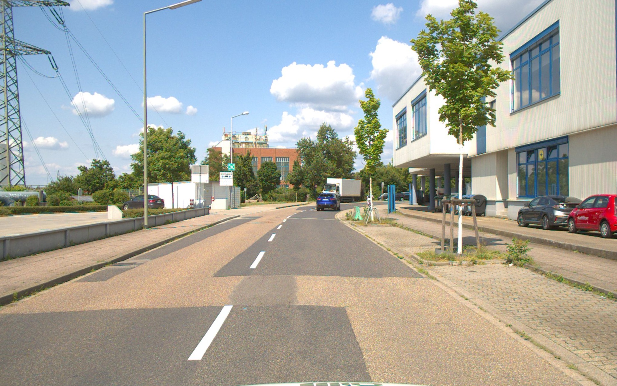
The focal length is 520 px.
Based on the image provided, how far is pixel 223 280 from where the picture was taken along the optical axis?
8.87m

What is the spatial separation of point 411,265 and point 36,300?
23.6ft

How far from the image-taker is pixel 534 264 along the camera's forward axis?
1021 centimetres

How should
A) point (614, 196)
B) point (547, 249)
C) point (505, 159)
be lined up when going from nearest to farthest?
1. point (547, 249)
2. point (614, 196)
3. point (505, 159)

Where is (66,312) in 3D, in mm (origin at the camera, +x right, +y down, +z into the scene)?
(-3059, 1446, 6410)

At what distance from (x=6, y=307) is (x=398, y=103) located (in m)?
48.4

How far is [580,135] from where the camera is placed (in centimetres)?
2367

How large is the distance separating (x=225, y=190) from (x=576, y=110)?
3805 centimetres

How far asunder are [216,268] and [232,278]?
142 centimetres

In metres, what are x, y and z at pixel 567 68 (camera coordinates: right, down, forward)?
(11.77, -5.36, 23.99)

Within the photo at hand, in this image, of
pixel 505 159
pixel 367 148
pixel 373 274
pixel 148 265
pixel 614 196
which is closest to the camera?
pixel 373 274

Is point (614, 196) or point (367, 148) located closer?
point (614, 196)

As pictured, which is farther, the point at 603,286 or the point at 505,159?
the point at 505,159

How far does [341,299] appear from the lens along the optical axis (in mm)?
7273

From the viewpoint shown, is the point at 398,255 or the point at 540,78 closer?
the point at 398,255

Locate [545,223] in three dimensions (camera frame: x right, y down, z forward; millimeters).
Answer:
(9985, 1382, 22368)

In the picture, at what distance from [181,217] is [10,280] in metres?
20.1

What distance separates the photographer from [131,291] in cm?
803

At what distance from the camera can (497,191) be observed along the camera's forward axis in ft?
112

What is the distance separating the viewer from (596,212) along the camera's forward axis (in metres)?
18.5

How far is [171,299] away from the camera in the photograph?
7.25 metres

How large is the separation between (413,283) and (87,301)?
5083mm

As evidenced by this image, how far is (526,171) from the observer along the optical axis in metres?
29.5
